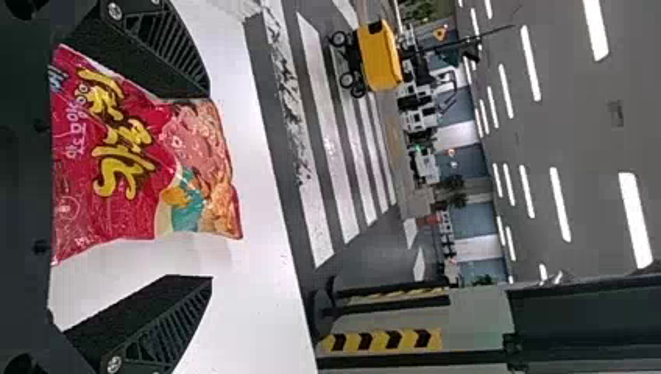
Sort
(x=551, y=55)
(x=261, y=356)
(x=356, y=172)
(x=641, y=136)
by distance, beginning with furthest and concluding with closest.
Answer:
(x=551, y=55)
(x=356, y=172)
(x=641, y=136)
(x=261, y=356)

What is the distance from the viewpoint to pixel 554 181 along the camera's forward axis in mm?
5568

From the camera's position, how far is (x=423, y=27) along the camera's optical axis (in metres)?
13.183

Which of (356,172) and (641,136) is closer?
(641,136)

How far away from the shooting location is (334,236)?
2958 mm

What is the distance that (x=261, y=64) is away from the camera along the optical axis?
2286mm

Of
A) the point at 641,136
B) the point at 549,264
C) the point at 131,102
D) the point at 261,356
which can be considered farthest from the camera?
the point at 549,264

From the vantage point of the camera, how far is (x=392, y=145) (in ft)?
22.616

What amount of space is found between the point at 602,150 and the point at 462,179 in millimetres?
9886

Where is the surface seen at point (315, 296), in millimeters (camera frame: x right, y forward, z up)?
(-138, 2316, -763)

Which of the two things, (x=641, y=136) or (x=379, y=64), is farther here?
(x=379, y=64)

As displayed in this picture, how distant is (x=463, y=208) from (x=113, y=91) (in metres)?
14.364

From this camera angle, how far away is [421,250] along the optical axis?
8.486 metres

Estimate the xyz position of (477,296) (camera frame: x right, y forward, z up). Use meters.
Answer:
(1.048, 2.489, -0.823)

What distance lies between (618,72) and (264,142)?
3865 mm

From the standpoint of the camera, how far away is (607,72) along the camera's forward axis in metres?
3.307

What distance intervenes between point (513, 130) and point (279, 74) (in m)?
6.987

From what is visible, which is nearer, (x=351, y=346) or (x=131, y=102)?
(x=131, y=102)

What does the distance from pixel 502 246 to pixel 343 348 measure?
12.527 metres

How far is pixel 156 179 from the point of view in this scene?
11.36 inches

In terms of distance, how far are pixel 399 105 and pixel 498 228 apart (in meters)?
7.286

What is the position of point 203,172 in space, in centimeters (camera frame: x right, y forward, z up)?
(-13.0, 33.1, 1.3)

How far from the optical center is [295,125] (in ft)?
8.642
